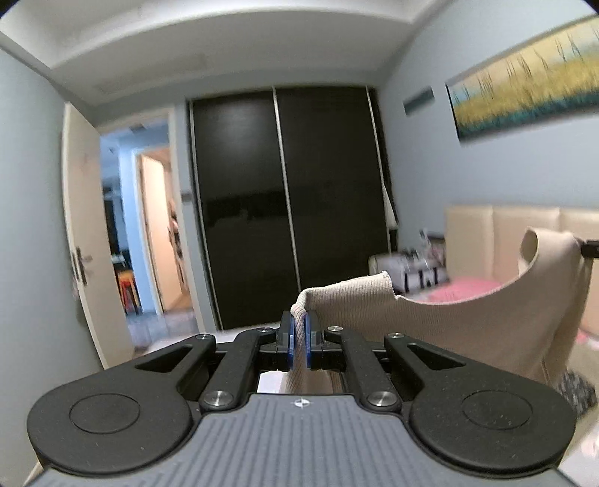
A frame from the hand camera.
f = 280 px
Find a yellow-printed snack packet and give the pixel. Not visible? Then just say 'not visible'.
not visible
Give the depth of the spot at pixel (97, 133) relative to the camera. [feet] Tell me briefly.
Approximately 5.6 ft.
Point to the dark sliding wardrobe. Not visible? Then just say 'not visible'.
(288, 209)
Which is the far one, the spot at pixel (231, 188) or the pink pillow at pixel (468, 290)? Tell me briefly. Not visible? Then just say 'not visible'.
It's the spot at pixel (231, 188).
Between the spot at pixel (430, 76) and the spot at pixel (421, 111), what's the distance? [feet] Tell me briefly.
About 1.0 ft apart.
